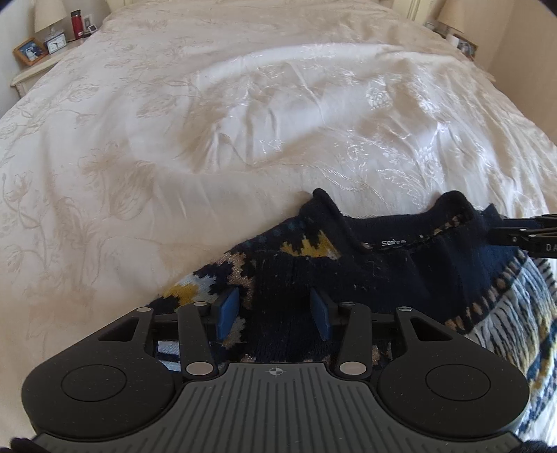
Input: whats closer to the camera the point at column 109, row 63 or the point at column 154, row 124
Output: The point at column 154, row 124 is closest.
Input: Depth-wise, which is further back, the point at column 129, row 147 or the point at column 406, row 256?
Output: It's the point at column 129, row 147.
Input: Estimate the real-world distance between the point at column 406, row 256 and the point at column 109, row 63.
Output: I'd say 0.594 m.
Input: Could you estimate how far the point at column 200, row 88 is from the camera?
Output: Maybe 0.304 m.
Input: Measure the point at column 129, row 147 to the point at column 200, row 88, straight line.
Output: They're about 0.147 m apart.
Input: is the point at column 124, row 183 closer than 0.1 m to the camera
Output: No.
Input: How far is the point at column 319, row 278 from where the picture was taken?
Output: I'd estimate 0.159 m.
